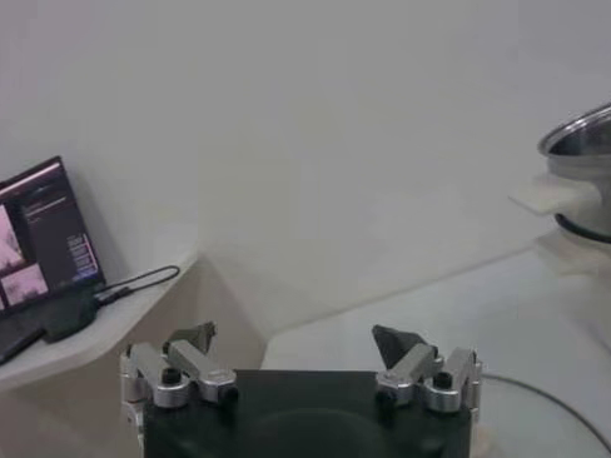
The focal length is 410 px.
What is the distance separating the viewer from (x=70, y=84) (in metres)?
0.709

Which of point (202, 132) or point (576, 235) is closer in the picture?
point (576, 235)

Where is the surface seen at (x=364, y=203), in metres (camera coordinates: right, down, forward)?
(0.102, -0.044, 0.726)

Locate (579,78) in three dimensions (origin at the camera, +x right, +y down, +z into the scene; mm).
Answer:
(422, -233, 660)

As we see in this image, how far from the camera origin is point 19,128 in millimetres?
733

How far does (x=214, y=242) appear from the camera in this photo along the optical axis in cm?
75.9

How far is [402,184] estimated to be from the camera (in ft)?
2.345

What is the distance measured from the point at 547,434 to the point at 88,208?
77.2 centimetres

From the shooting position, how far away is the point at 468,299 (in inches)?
25.58

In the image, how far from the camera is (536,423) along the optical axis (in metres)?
0.396

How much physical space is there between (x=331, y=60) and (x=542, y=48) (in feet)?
1.061

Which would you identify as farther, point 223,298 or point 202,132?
point 223,298

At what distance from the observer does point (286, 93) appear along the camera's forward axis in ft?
2.267

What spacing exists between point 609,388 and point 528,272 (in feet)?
0.896

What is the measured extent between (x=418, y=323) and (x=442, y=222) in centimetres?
18.9

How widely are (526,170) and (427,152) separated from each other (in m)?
0.163

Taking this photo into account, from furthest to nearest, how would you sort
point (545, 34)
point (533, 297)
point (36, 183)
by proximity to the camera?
point (36, 183)
point (545, 34)
point (533, 297)

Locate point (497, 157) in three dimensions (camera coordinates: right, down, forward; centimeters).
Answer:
(31.4, -11.8, 69.5)

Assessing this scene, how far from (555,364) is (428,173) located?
353mm

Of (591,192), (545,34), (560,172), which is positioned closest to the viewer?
(591,192)

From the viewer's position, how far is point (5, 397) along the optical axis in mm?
876

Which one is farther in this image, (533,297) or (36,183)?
(36,183)

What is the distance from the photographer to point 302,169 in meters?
0.719
